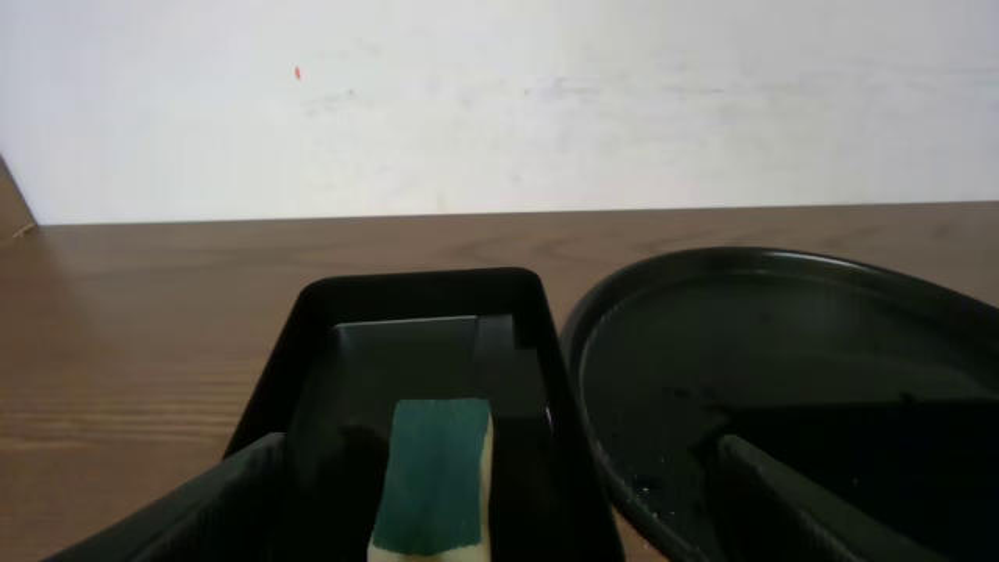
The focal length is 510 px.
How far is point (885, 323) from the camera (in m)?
0.406
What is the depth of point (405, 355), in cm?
38.7
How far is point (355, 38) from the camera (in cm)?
51.5
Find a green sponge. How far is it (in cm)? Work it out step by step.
Location: (431, 522)
Edges: (384, 480), (489, 480)
Size in pixels = 489 - 384 = 105 px
Physical size: about 5.3 cm
Depth = focal length * physical size / size in pixels = 510 * 5.3 / 105 = 25.7 cm
